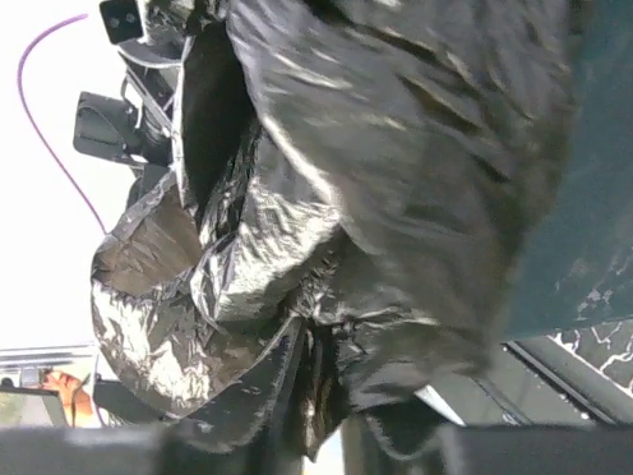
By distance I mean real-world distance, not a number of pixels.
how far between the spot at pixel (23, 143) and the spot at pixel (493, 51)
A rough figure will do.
Around 78 centimeters.
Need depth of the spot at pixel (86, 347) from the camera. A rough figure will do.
Around 74 centimeters.
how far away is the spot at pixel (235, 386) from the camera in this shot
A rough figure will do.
Around 9 centimeters.
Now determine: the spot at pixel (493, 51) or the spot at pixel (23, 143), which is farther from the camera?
The spot at pixel (23, 143).
